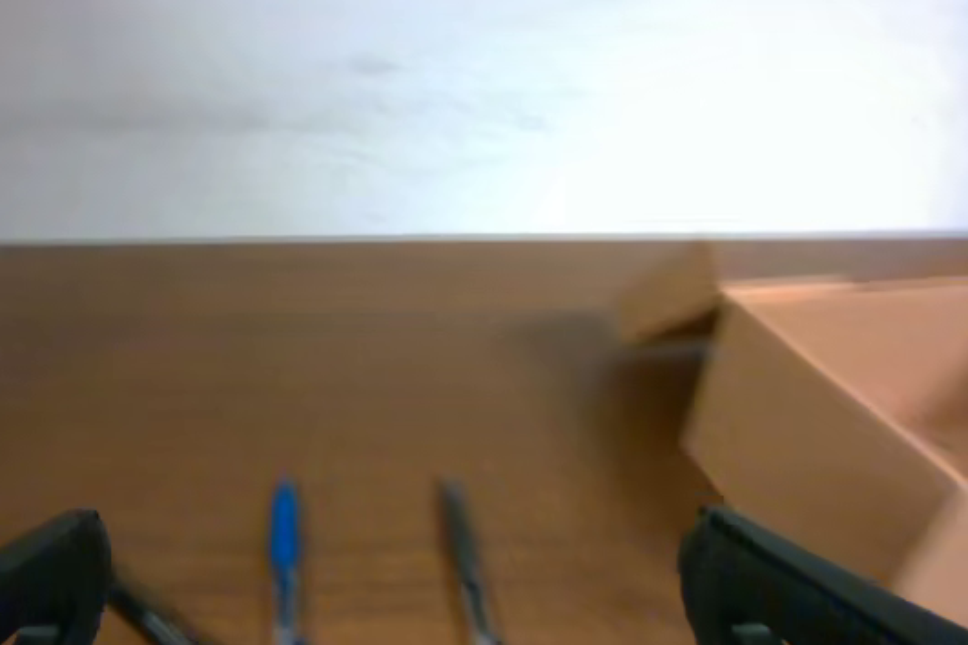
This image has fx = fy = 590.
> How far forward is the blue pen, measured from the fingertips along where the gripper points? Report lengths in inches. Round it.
Around 6 inches.
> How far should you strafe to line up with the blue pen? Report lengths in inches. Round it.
2 inches left.
